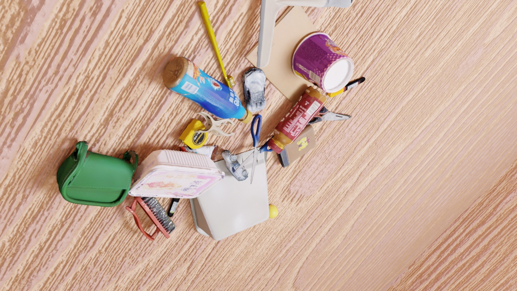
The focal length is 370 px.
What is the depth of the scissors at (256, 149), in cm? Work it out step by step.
Edges: (259, 114), (240, 170)
Actual size across the view ≈ 14.2 cm
Size in pixels = √((259 − 240)² + (170 − 114)²) = 59 px
Depth = focal length × actual size / size in pixels = 370 × 14.2 / 59 = 89.1 cm
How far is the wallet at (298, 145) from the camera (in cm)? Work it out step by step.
Edges: (281, 164), (314, 132)
Actual size across the view ≈ 12.3 cm
Size in pixels = √((314 − 281)² + (164 − 132)²) = 46 px
Depth = focal length × actual size / size in pixels = 370 × 12.3 / 46 = 98.9 cm
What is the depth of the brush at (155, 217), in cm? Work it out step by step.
Edges: (137, 196), (166, 237)
Actual size across the view ≈ 11.5 cm
Size in pixels = √((166 − 137)² + (237 − 196)²) = 50 px
Depth = focal length × actual size / size in pixels = 370 × 11.5 / 50 = 85.1 cm
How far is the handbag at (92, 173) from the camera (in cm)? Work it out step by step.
Edges: (56, 173), (134, 173)
Actual size across the view ≈ 14.9 cm
Size in pixels = 134 − 56 = 78 px
Depth = focal length × actual size / size in pixels = 370 × 14.9 / 78 = 70.7 cm
